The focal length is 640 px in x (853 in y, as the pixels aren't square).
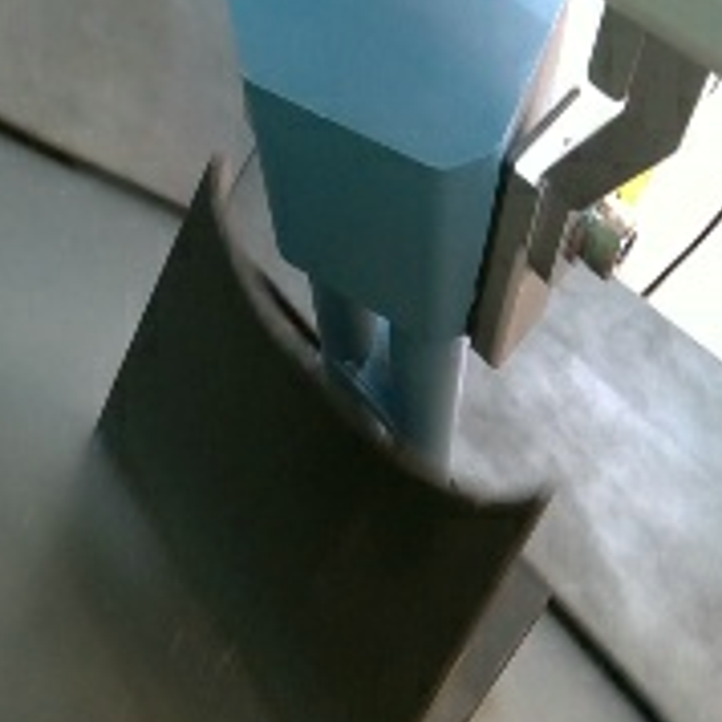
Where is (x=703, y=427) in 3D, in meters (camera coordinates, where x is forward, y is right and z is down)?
(0.405, 0.215, 0.031)

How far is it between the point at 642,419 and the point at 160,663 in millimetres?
344

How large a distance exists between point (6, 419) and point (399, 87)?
0.428 ft

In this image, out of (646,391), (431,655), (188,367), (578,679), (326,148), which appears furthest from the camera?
(646,391)

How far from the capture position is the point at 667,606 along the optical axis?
34.4cm

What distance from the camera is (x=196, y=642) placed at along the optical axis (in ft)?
0.52

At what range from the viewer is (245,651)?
166 mm

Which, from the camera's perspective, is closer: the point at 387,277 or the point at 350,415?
the point at 387,277

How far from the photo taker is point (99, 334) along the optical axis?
0.25 metres

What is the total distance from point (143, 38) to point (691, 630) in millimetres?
435

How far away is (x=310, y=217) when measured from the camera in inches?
5.22

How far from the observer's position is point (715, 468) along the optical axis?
390 mm

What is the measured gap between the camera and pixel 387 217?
0.399 ft

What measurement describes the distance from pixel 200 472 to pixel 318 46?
0.10 metres

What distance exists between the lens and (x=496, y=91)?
4.54 inches

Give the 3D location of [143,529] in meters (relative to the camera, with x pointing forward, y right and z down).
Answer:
(0.178, -0.061, 0.036)

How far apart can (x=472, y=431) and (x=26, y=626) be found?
29.9cm

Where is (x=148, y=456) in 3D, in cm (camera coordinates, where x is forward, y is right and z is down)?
(18.8, -6.4, 2.1)

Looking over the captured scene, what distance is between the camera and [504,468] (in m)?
0.38

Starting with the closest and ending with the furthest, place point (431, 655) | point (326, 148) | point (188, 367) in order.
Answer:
1. point (326, 148)
2. point (431, 655)
3. point (188, 367)

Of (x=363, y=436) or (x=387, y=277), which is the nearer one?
(x=387, y=277)

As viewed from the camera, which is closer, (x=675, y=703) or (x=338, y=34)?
(x=338, y=34)

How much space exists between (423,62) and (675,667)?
30.1 centimetres
